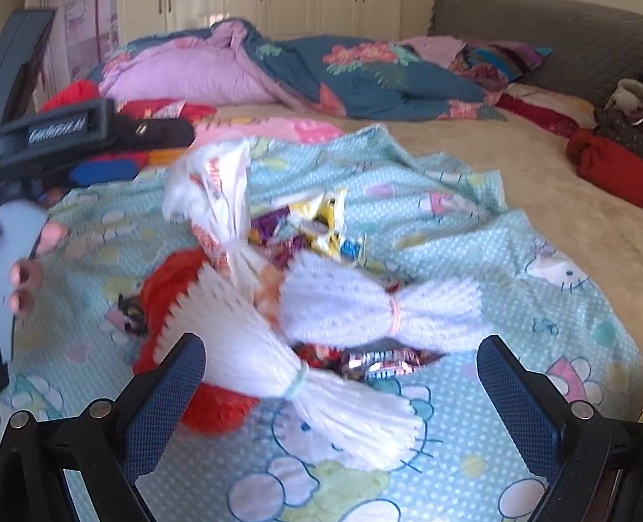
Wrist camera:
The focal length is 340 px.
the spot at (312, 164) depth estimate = 452 millimeters
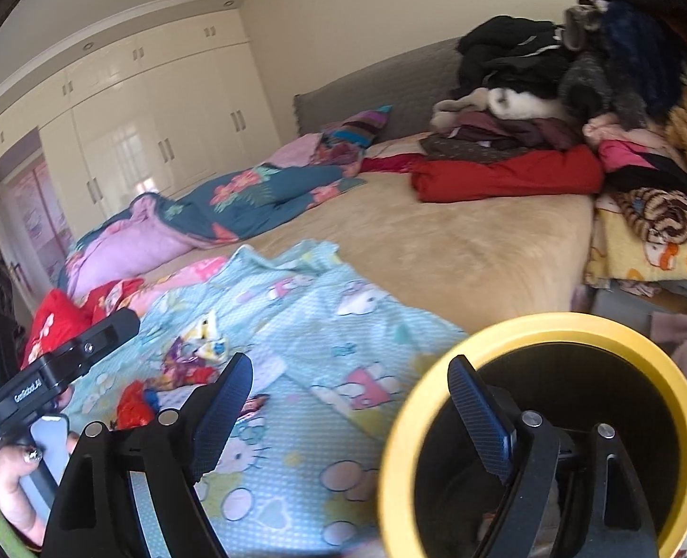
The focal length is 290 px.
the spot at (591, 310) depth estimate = 506 millimeters
